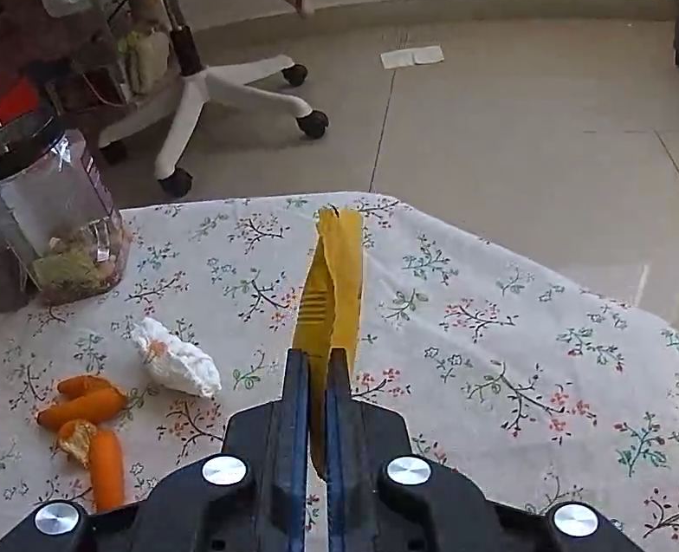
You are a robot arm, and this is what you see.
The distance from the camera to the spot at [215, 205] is 52 centimetres.
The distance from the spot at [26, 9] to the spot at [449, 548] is 134 centimetres.
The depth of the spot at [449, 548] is 6 centimetres.
